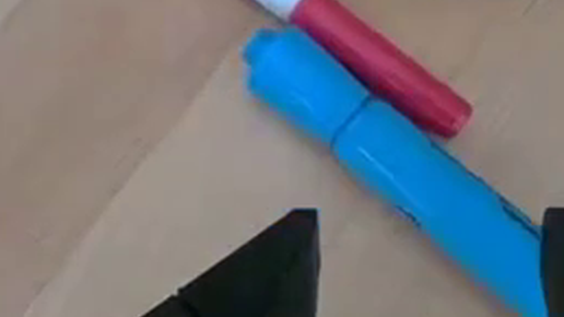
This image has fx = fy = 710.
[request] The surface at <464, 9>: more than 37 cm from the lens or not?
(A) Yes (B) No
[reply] (B)
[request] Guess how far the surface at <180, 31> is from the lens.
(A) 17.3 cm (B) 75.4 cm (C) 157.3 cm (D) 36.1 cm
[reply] (A)
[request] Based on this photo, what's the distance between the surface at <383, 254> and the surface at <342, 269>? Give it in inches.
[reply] 0.4 in
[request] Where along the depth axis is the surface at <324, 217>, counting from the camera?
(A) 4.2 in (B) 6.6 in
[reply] (B)
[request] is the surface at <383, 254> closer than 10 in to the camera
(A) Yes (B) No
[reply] (A)
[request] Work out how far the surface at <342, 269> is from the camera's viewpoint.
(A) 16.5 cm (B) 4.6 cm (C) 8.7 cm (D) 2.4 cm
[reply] (A)
